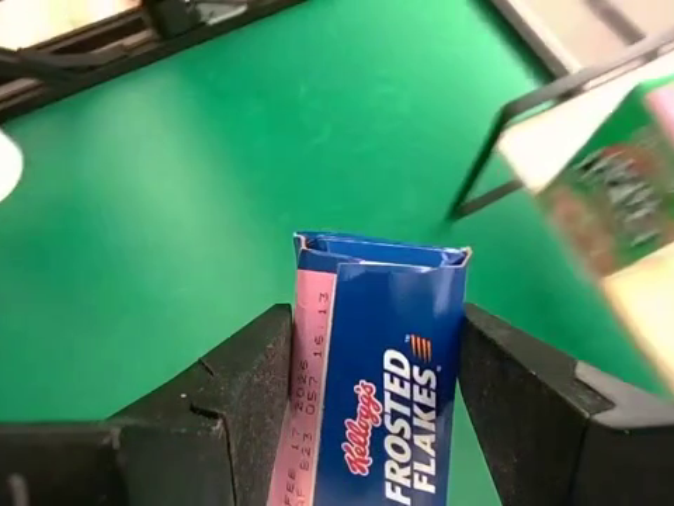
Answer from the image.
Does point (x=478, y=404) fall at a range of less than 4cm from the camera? no
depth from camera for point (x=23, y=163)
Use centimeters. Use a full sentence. The depth of point (x=23, y=163) is 51.0cm.
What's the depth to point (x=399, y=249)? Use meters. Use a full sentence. The z-distance from the camera to point (x=399, y=249) is 0.097m.
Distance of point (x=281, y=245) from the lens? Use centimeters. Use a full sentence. In camera coordinates, point (x=281, y=245) has a depth of 46.9cm.
